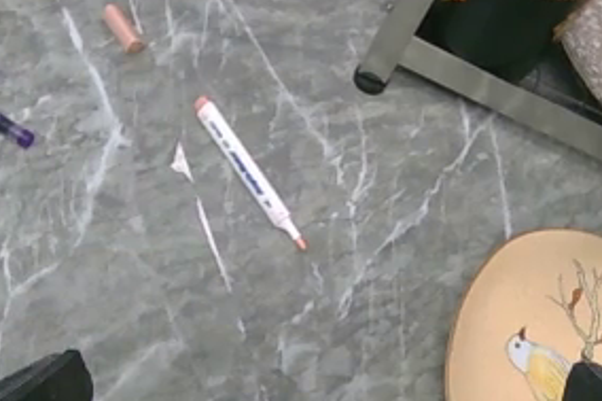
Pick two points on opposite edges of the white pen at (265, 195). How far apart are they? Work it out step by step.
Real size ≈ 11.1 cm
Edge pixels: (197, 99), (303, 248)
Apparent size = √((303 − 197)² + (248 − 99)²) = 183 px
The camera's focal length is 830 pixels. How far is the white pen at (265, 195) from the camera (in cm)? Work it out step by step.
Depth = focal length × real size / apparent size = 830 × 11.1 / 183 = 50.3 cm
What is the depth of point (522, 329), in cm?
50.1
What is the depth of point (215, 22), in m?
0.540
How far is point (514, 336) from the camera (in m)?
0.497
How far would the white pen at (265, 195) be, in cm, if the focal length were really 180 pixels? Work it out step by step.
Depth = focal length × real size / apparent size = 180 × 11.1 / 183 = 10.9 cm
